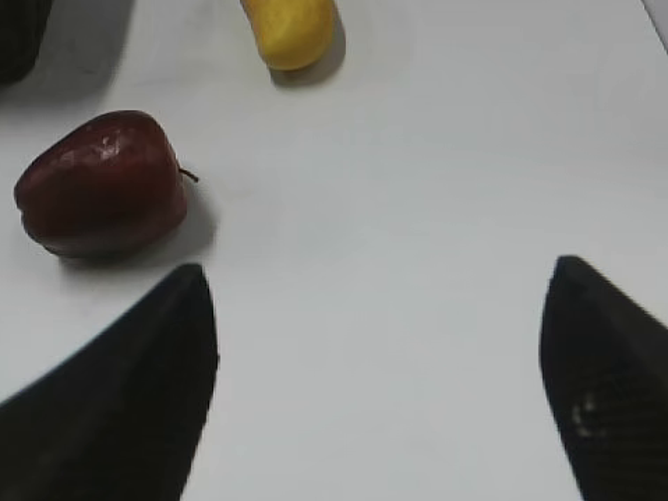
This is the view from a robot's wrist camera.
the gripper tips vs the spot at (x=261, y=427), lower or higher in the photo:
higher
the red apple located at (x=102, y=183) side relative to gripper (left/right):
left
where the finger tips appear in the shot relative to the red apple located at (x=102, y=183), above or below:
below
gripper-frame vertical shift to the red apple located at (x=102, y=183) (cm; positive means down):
7.6
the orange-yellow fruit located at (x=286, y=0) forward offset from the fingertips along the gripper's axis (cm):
37.2
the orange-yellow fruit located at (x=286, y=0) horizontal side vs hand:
left
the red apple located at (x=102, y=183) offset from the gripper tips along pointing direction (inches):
8.7
